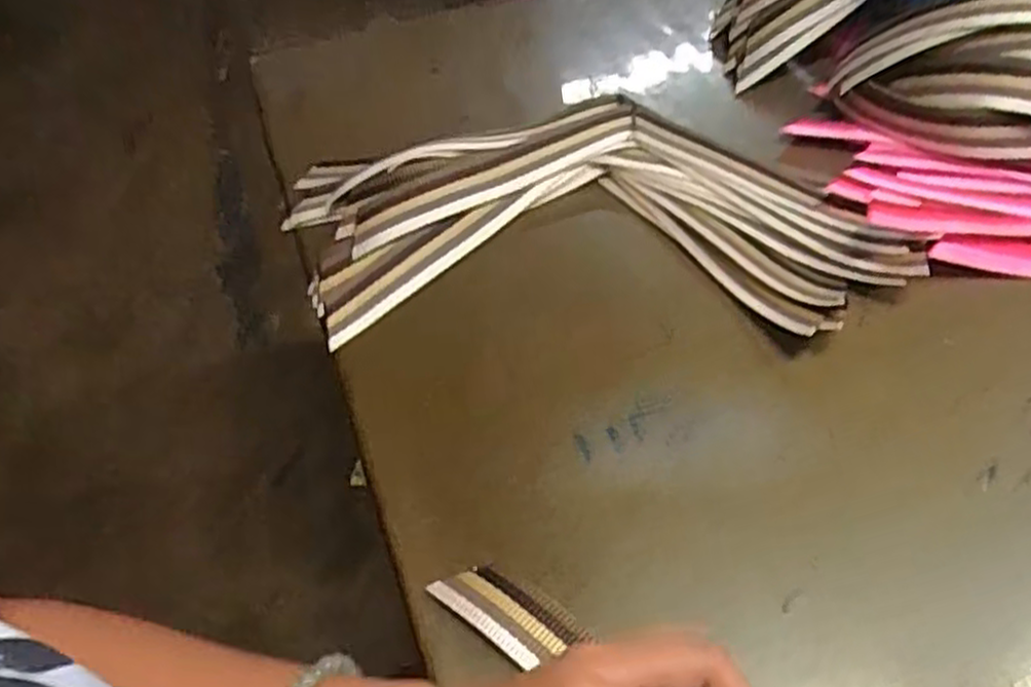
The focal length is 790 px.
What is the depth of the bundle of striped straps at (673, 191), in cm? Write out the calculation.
Opposite edges: (314, 270), (928, 254)
True size ≈ 36.4 cm
Size in the image = √((928 - 314)² + (270 - 254)²) = 614 px
Distance from the camera = focal length · true size / size in the image = 790 · 36.4 / 614 = 46.8 cm
